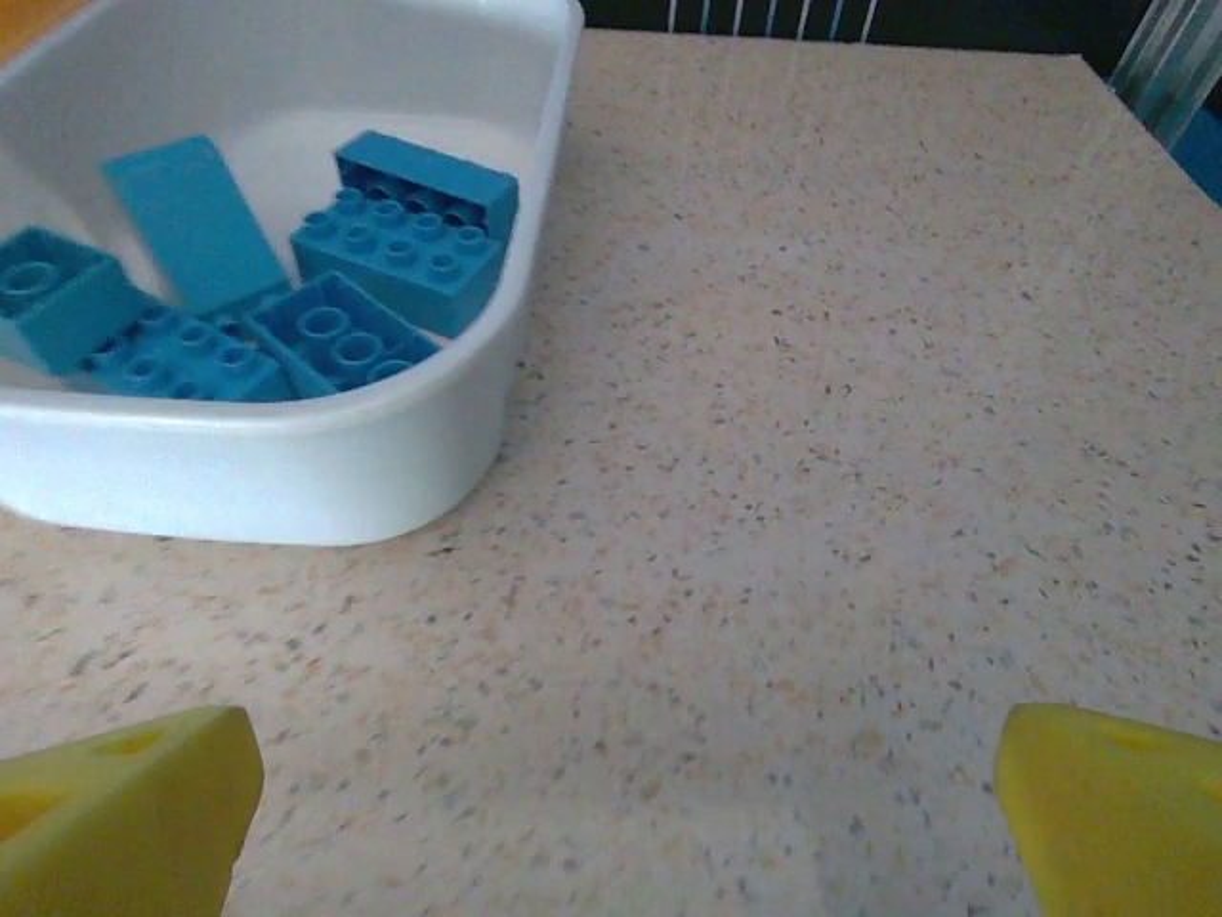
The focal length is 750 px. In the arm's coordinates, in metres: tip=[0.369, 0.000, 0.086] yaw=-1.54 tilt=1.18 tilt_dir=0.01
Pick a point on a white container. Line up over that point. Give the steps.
White container: pixel (277, 77)
Spot straight below the gripper: (600, 884)
Offset right in the image ≈ -0.140 m
Offset up in the image ≈ 0.288 m
Image right, in the arm's axes = (cos(yaw), sin(yaw)) = (cos(-1.54), sin(-1.54)) = (0.031, -1.000)
Image up, in the arm's axes = (-sin(yaw), cos(yaw)) = (1.000, 0.031)
Move = offset right × image right + offset up × image up = -0.140 × (0.031, -1.000) + 0.288 × (1.000, 0.031) = (0.284, 0.149) m
Target = tip + move = (0.369, 0.000) + (0.284, 0.149) = (0.653, 0.149) m
Length of the move = √(0.284² + 0.149²) = 0.321 m
Lined up before the move (within 0.02 m)? 0.321 ≥ 0.02, so no
